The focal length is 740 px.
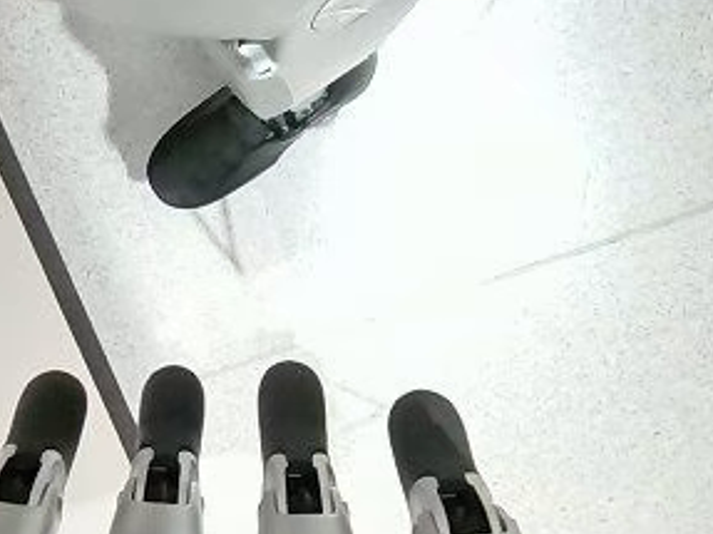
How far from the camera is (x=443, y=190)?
1.924ft

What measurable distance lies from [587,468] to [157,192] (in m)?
0.39

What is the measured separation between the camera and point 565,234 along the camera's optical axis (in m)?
0.59

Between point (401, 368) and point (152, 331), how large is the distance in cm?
20.5

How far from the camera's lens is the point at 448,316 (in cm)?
59.9

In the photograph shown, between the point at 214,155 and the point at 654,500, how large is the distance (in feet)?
1.40

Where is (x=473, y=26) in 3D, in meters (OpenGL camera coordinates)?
(0.072, 0.159, -0.572)

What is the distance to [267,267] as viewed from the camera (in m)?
0.60

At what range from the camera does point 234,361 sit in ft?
2.00

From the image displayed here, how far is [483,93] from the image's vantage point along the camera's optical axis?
1.894ft

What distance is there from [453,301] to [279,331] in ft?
0.44

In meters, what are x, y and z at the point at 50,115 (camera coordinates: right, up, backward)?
(-0.241, 0.125, -0.583)

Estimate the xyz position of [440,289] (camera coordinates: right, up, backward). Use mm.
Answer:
(61, -18, -596)

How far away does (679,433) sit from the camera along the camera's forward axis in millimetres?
611

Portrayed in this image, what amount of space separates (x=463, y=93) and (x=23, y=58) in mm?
332

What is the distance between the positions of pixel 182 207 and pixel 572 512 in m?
0.39

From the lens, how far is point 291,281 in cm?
59.7

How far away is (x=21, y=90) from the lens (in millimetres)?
578
